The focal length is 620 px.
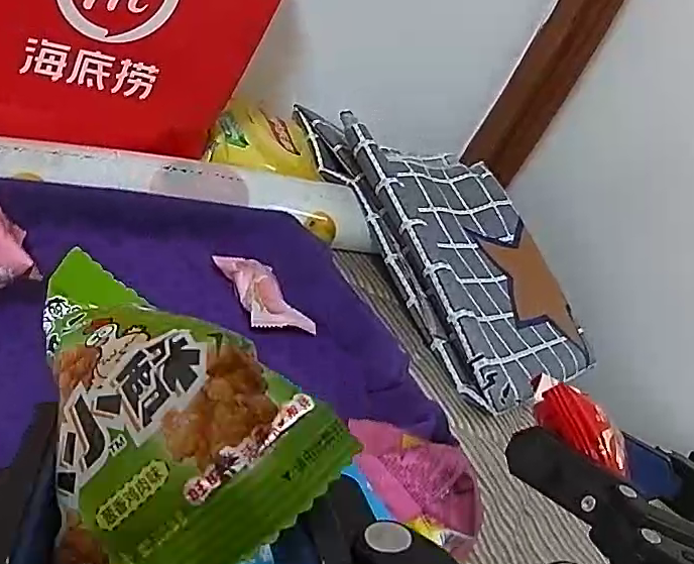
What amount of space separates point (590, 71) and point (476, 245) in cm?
30.7

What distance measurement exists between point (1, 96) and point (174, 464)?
1.190 feet

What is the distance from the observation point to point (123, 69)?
38.1 centimetres

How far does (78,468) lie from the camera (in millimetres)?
88

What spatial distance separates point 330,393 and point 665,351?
478mm

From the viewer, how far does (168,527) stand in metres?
0.08

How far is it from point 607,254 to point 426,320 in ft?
1.13

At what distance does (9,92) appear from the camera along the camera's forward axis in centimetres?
35.0

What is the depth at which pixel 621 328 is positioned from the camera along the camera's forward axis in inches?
27.47

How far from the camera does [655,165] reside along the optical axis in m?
0.67

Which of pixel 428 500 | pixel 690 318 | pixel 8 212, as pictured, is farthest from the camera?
pixel 690 318

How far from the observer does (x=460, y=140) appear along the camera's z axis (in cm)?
81.8

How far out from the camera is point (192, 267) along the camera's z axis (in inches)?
15.57

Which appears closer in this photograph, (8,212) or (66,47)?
(8,212)

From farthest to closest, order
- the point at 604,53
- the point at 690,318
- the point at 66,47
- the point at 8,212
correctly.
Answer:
the point at 604,53
the point at 690,318
the point at 66,47
the point at 8,212

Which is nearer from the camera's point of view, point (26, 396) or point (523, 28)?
point (26, 396)

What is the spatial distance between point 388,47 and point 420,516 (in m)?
0.51

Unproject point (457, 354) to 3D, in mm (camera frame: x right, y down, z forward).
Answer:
(90, 57, 490)

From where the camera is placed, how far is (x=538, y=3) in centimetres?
70.4

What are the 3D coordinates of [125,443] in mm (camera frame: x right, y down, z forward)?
(-33, 25, 88)

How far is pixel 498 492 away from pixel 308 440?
1.192 ft

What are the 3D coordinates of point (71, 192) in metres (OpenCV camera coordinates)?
(-0.166, -0.055, 0.348)

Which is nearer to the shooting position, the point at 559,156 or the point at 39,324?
the point at 39,324
